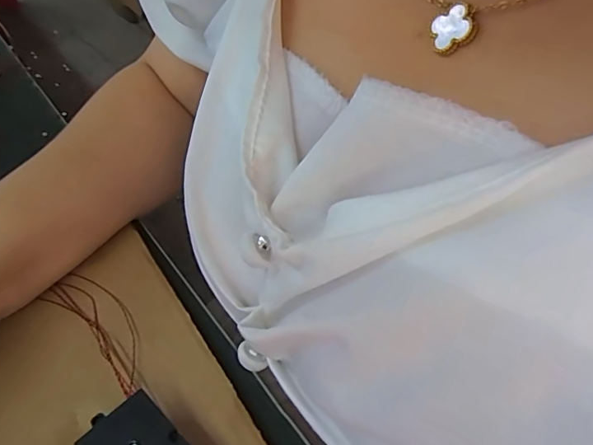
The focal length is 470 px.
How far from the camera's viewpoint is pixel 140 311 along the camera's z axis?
0.245m

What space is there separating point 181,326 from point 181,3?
0.518 ft

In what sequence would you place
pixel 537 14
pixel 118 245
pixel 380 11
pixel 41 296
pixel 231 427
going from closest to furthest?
pixel 537 14 < pixel 380 11 < pixel 231 427 < pixel 41 296 < pixel 118 245

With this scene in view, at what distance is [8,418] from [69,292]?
67mm

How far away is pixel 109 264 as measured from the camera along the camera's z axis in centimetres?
27.4

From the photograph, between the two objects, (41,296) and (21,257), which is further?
(41,296)

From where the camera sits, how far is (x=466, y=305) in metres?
0.100

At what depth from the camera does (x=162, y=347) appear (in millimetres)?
229

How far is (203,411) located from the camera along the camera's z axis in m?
0.208

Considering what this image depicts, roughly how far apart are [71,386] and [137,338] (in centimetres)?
3.5

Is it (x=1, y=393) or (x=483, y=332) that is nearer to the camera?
(x=483, y=332)

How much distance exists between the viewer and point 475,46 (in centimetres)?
13.1

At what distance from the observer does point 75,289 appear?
0.257 metres

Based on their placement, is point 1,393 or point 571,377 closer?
point 571,377

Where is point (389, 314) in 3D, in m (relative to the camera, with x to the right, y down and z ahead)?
(0.021, 0.021, 0.111)

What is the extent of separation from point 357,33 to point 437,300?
9.9 cm

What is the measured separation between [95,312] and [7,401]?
54 mm

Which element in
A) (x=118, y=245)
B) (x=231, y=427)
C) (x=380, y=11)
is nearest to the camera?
(x=380, y=11)

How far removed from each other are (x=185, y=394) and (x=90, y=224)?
112 millimetres

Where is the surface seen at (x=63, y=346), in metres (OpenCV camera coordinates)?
(-0.118, 0.062, 0.235)

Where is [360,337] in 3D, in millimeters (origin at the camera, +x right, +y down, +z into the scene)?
(15, 27, 115)

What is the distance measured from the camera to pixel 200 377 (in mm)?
219

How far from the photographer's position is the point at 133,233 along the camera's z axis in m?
0.294
